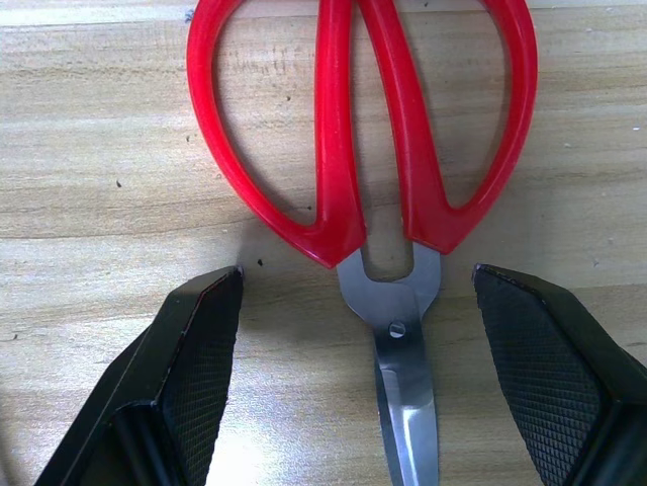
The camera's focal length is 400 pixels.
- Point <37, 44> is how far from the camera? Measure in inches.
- Looks like 4.1 inches.
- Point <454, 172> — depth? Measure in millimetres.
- It's 106 millimetres away.
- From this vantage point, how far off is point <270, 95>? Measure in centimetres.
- 10.5 centimetres or so.
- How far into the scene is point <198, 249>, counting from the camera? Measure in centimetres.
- It's roughly 10.9 centimetres from the lens.
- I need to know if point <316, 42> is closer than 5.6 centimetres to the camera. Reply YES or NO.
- NO
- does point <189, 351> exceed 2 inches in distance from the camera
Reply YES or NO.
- YES
